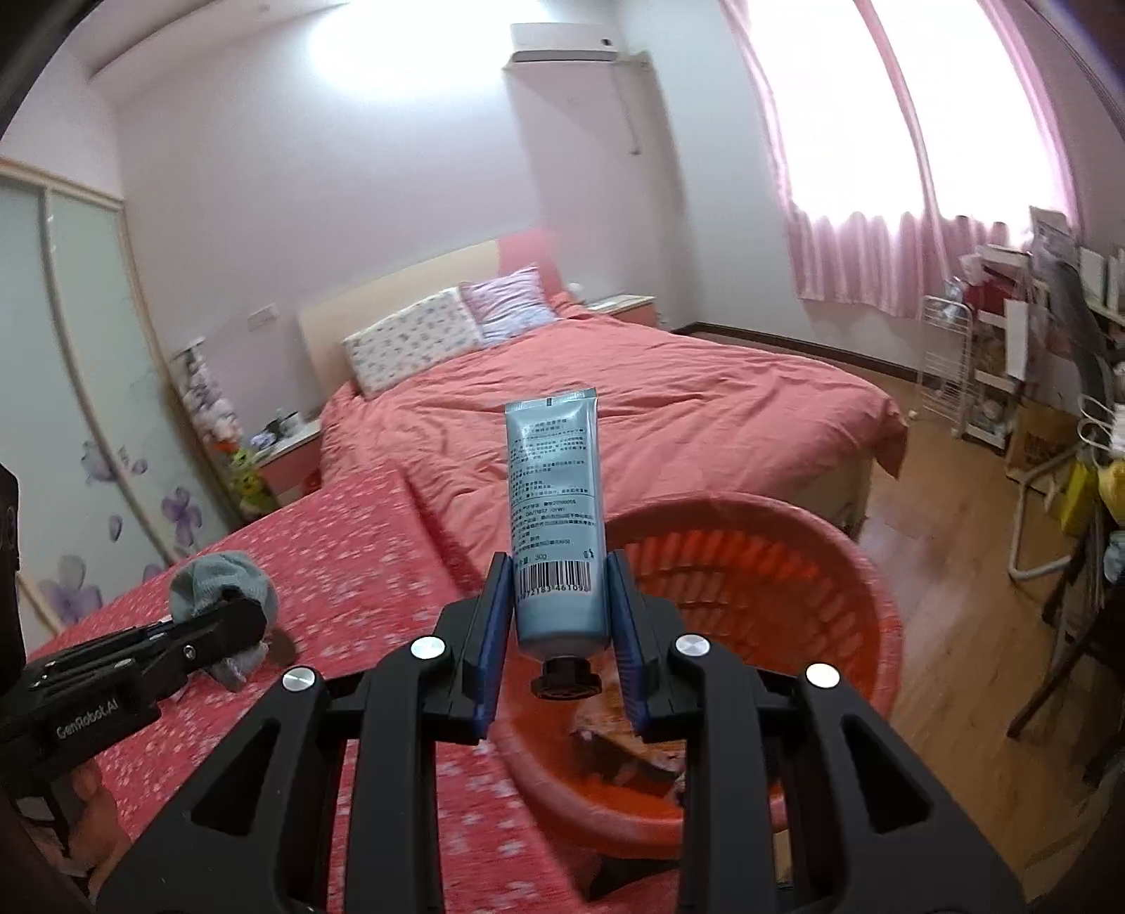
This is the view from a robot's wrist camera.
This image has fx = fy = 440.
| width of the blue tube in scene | 2.5 cm |
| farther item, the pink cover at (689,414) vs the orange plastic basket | The pink cover |
